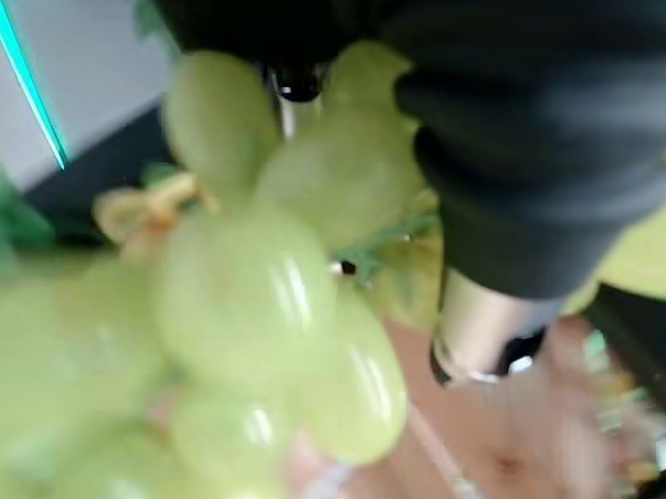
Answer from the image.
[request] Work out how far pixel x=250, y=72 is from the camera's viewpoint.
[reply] around 0.066m
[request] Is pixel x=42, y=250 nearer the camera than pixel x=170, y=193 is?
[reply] yep
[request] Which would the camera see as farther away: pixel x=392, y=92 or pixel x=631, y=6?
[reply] pixel x=392, y=92
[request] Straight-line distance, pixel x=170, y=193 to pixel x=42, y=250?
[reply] around 0.065m
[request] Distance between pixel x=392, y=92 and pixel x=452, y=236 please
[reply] around 0.027m
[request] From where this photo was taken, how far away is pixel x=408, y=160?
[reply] around 0.061m
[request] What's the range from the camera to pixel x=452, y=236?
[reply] around 0.064m
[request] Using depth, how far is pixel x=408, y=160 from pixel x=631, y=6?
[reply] around 0.033m
